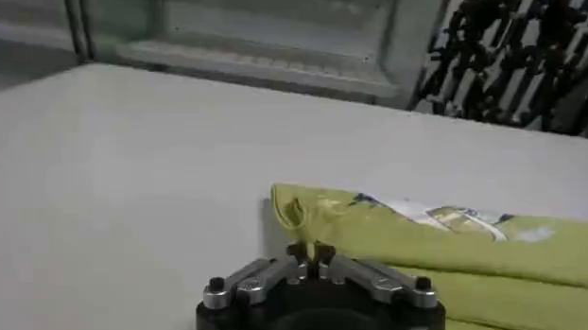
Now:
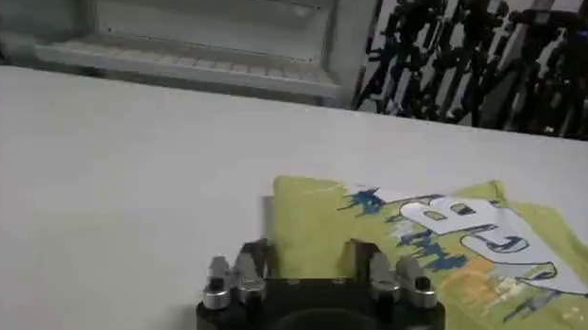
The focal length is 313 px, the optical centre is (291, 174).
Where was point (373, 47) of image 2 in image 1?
[436, 46]
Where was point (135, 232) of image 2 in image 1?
[220, 213]
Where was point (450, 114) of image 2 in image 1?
[516, 118]
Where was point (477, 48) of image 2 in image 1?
[553, 47]
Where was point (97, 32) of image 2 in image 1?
[167, 31]
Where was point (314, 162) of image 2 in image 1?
[377, 160]
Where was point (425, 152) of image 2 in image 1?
[492, 156]
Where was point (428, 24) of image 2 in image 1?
[499, 20]
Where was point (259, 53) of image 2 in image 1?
[315, 51]
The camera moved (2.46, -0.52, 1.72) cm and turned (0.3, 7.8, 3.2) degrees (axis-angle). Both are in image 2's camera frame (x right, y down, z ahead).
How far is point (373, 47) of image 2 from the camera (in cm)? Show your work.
In image 1: (436, 46)
Lens distortion: small
With the camera's turn undone = (436, 46) rotated by (-0.3, -7.8, -3.2) degrees = (380, 48)
Parallax in x = 380 - 373 = 7 px, too small to triangulate
Depth by eye ≈ 128.1 cm
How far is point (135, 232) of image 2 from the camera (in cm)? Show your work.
In image 1: (220, 213)
Lens distortion: small
With the camera's turn undone = (220, 213) rotated by (-0.3, -7.8, -3.2) degrees = (176, 222)
Parallax in x = 176 - 135 = 41 px
Pixels from centre = 176 - 291 = -115 px
Depth = (focal length · move right - pixels from centre · move ahead) / parallax = (313 · 2.46 - (-115) · 1.72) / 41 = (769.98 - (-197.8)) / 41 = 967.78 / 41 = 23.6 cm
